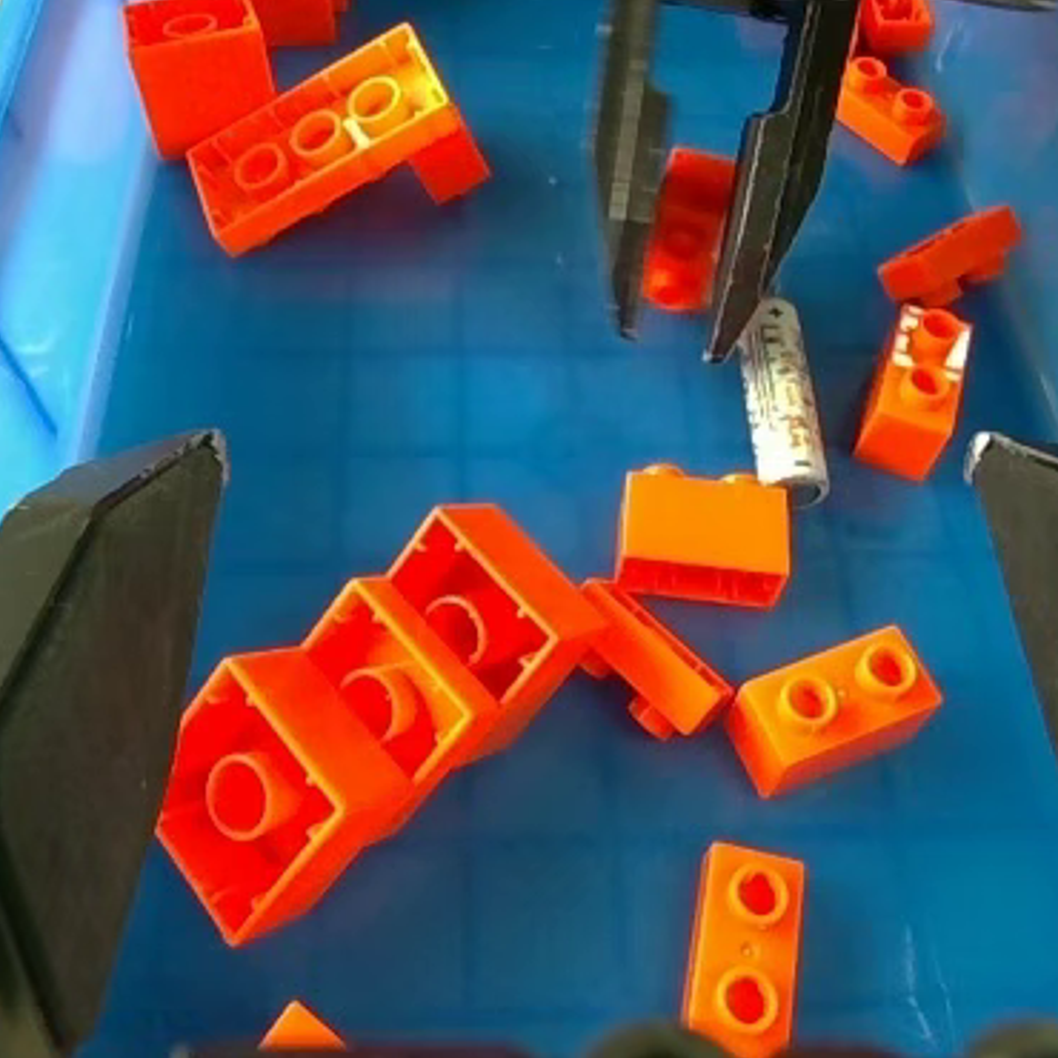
The depth of the single battery is 221 millimeters.
To grasp the single battery, the gripper must open about 14 millimeters.
